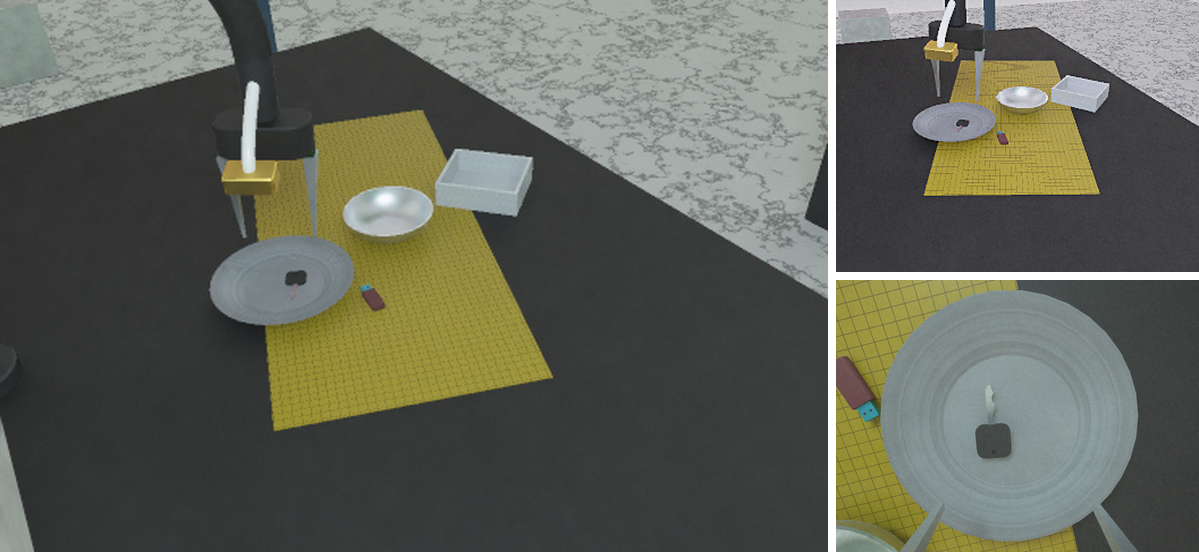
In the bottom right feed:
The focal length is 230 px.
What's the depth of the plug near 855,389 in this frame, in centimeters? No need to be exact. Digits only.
16
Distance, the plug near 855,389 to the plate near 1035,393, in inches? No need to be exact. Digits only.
5
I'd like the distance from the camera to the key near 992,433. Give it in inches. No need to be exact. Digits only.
7
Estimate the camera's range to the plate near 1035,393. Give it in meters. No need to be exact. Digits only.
0.17
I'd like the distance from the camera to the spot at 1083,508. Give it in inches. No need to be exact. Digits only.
7
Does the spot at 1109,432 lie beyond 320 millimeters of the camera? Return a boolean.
false
